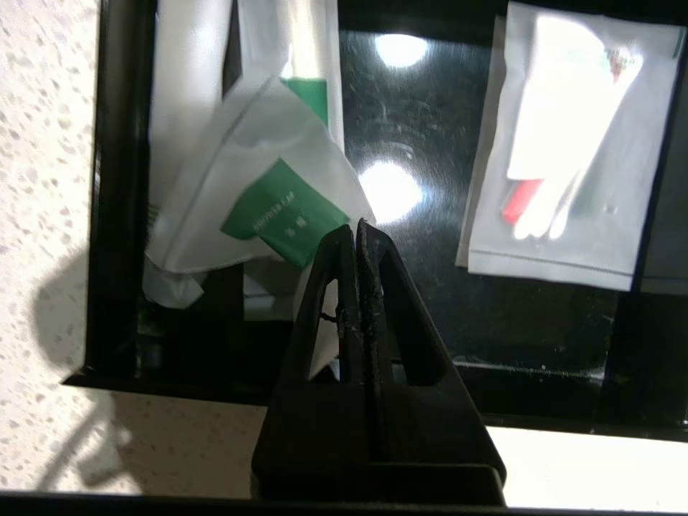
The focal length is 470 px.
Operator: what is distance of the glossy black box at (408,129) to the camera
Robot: Roughly 181 mm
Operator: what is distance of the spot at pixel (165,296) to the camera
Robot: Roughly 164 mm
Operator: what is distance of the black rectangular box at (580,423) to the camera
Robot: Roughly 156 mm
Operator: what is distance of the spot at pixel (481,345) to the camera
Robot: Roughly 195 mm
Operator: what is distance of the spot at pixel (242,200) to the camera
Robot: Roughly 148 mm
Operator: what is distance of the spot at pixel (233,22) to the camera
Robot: Roughly 161 mm
